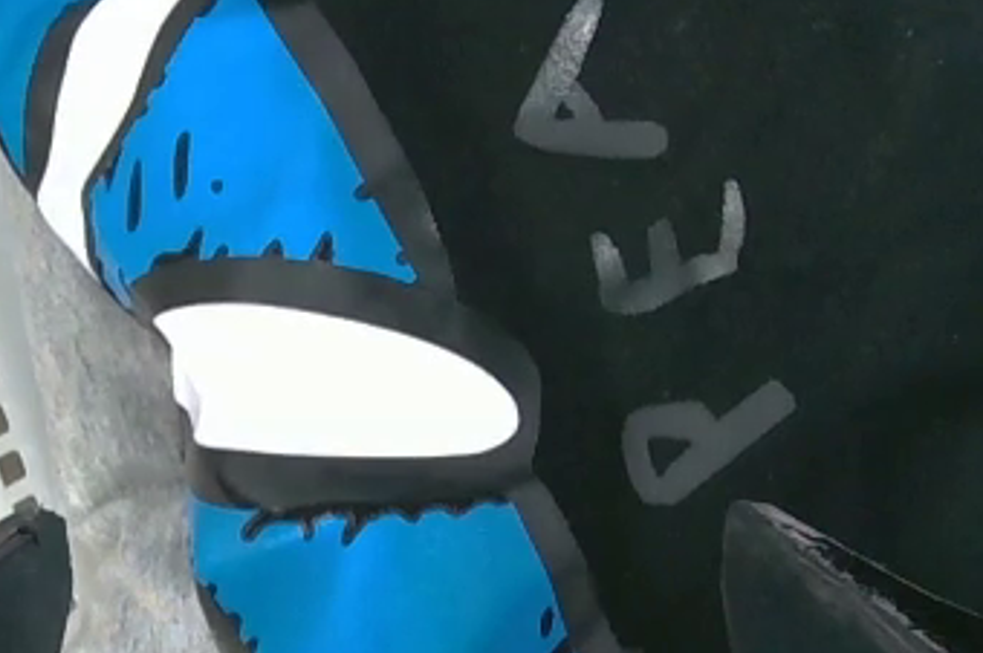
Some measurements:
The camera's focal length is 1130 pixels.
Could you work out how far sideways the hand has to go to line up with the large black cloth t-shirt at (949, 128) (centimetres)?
Right by 9.6 centimetres
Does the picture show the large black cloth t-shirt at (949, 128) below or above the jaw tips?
Above
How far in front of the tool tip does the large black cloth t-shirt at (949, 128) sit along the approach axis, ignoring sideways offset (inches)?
3.1 inches
